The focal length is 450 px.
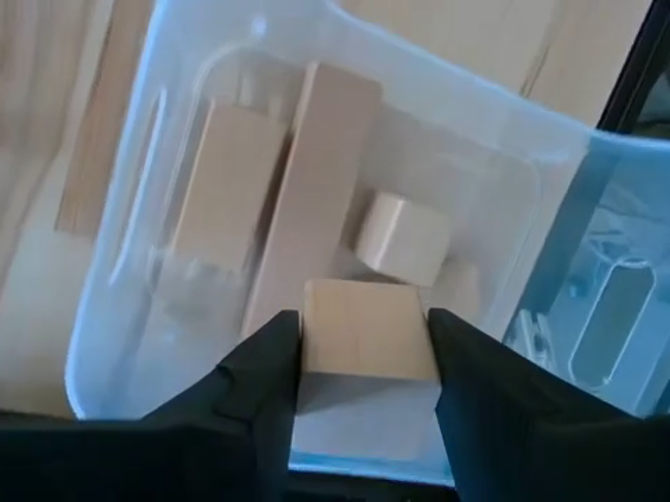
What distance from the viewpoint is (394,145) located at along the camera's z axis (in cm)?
20.8

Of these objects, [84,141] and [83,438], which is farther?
[84,141]

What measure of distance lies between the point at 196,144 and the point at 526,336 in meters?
0.19

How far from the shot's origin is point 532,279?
0.25 metres

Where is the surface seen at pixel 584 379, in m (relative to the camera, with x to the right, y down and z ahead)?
(0.111, 0.058, 0.203)

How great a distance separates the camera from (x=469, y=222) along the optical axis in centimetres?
22.9

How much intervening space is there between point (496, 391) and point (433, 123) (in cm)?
16.3

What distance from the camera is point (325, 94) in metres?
0.18

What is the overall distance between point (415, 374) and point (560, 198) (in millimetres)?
189

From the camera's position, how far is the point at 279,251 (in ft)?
0.61

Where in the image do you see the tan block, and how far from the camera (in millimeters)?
[360,331], 99 millimeters

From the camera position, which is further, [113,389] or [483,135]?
[483,135]

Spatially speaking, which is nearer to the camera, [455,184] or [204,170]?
[204,170]

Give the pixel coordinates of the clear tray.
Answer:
[120, 301]

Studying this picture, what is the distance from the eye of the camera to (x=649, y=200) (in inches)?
7.19

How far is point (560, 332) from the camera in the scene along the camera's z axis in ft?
0.76

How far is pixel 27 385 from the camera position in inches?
7.44

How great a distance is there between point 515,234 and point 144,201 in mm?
181

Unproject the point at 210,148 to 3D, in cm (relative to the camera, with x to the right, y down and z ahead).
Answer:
(-4.7, -3.9, 17.1)
